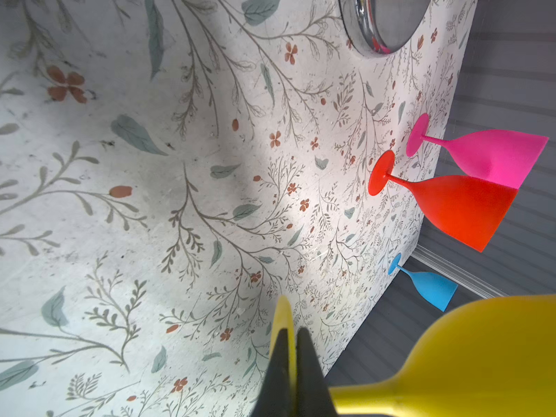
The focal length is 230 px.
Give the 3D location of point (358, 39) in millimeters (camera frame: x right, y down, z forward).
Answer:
(76, -148, 215)

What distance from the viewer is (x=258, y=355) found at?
35.6 centimetres

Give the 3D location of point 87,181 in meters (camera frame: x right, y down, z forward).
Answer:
(-0.104, -0.014, 0.135)

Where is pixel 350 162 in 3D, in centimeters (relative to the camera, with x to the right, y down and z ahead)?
(9.8, -5.8, 30.6)

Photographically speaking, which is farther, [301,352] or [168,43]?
[168,43]

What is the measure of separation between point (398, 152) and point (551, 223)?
46.5 centimetres

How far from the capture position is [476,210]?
0.871 ft

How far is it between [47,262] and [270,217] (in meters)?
0.162

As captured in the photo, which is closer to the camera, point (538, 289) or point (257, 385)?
point (257, 385)

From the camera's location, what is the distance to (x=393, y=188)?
45.2 centimetres

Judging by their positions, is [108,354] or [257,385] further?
[257,385]

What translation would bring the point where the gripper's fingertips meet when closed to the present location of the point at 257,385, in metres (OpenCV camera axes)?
(-0.039, 0.230, 0.305)

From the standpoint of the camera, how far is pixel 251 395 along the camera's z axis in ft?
1.309

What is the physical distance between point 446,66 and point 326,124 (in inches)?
12.20

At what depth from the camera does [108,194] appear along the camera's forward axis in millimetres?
144

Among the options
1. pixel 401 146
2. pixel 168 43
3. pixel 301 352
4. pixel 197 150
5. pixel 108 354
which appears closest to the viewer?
pixel 301 352

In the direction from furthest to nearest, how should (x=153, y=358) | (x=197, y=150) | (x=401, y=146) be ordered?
(x=401, y=146) → (x=153, y=358) → (x=197, y=150)

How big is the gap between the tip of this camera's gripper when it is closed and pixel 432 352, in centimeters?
6.1

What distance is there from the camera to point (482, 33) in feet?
1.354

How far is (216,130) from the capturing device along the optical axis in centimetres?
17.0

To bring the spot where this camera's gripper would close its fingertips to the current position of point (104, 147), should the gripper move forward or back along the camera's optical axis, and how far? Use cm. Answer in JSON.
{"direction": "forward", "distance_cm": 3.9}

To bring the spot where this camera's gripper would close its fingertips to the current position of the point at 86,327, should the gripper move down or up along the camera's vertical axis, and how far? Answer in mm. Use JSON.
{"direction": "down", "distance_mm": 25}

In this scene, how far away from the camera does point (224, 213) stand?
0.205 metres

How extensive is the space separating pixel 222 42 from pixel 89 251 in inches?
5.72

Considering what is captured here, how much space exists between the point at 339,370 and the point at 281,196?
30.21 inches

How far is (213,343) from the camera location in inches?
10.63

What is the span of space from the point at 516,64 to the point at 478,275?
2.146 feet
